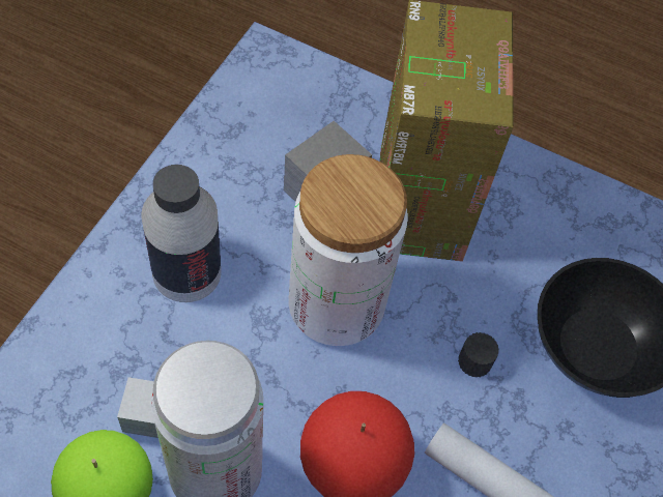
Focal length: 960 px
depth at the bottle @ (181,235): 63.7 cm
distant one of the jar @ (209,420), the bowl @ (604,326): The bowl
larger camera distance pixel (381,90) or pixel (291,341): Pixel (381,90)
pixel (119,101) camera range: 170.7 cm
